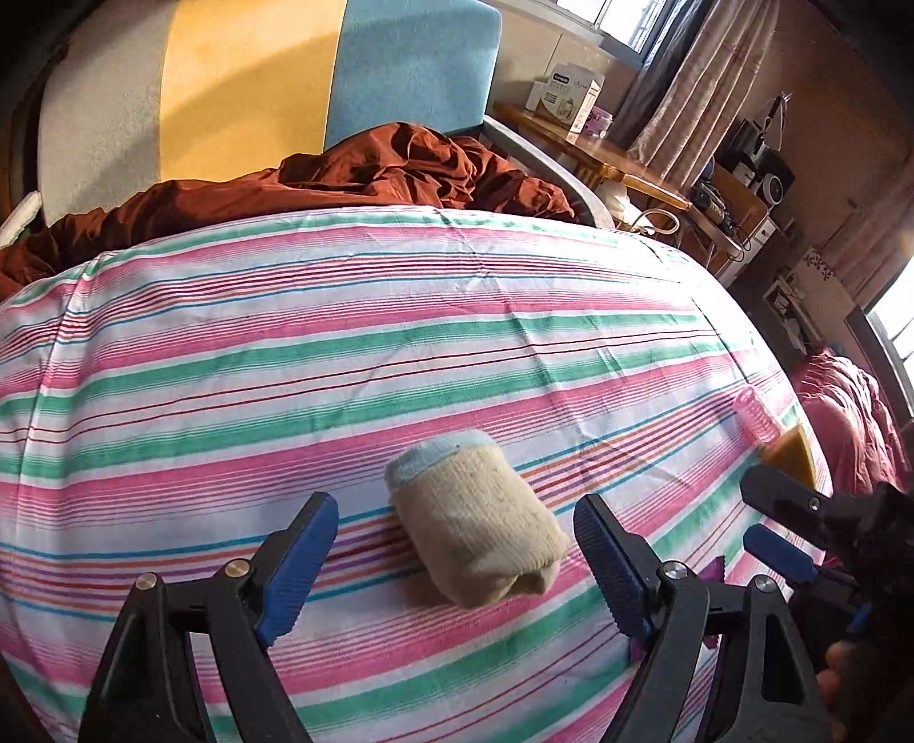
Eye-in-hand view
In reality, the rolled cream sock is 2.1 inches wide.
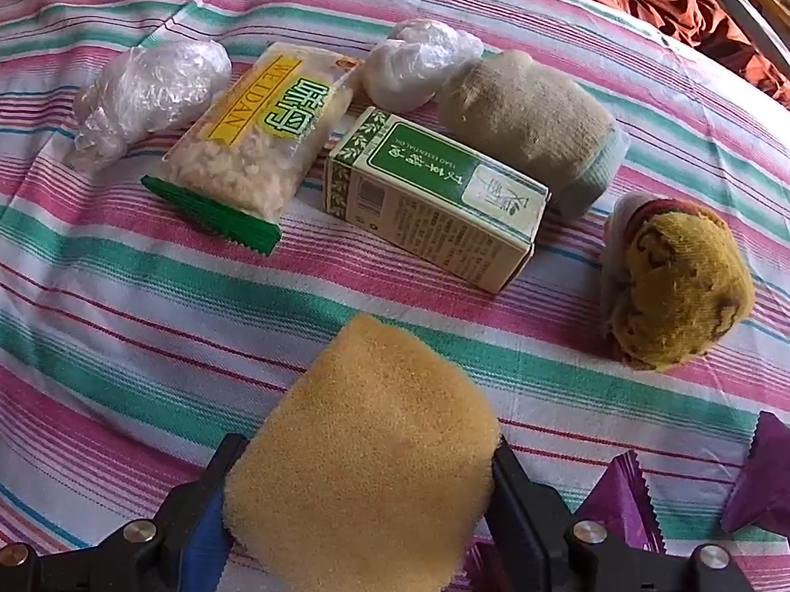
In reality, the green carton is 1.6 inches wide.
